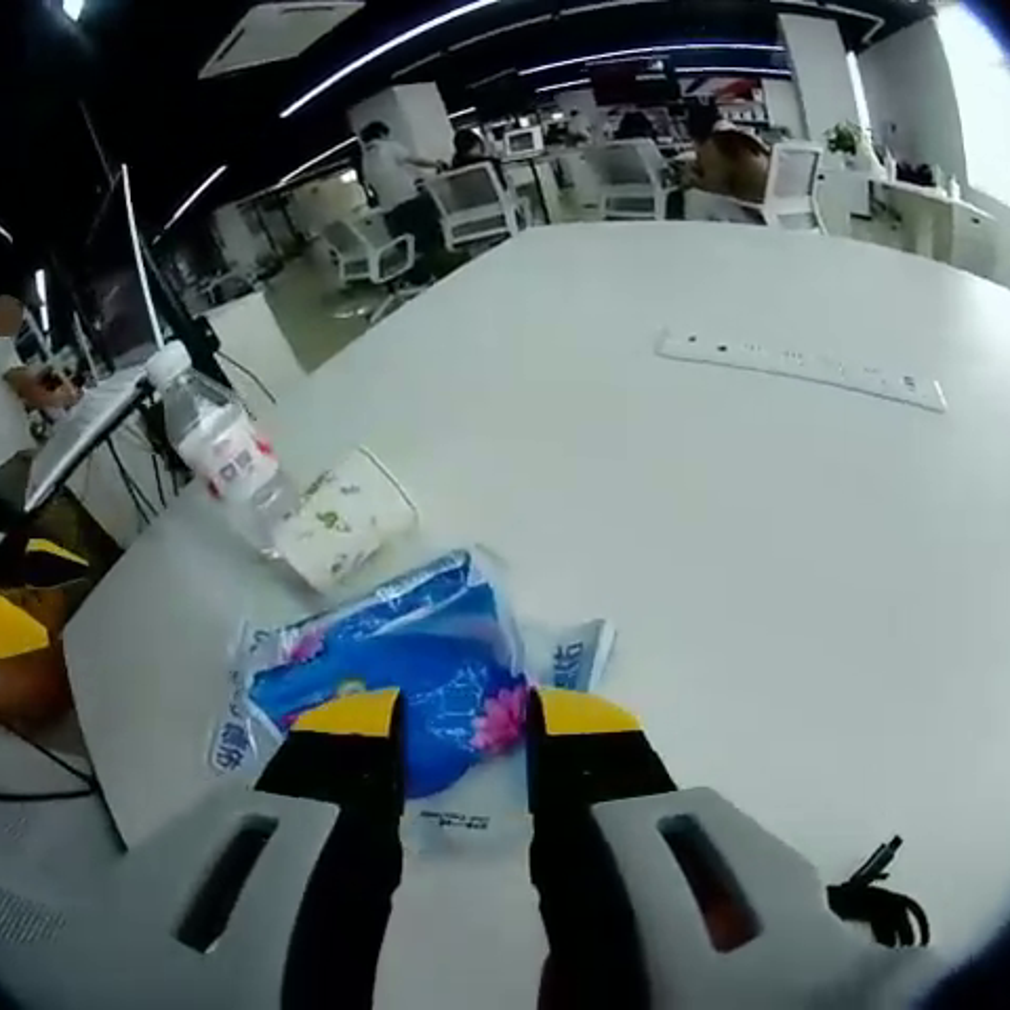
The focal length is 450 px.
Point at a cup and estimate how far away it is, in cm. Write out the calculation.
Location: (356, 510)
Endpoints: (287, 562), (394, 480)
Size in pixels = sqrt((394 - 287)**2 + (562 - 480)**2) = 135 px
True size ~ 7.9 cm
Distance = focal length * true size / size in pixels = 450 * 7.9 / 135 = 26.3 cm
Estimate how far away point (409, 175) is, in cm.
278.9
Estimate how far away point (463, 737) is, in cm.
16.9
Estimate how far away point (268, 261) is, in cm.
474.3
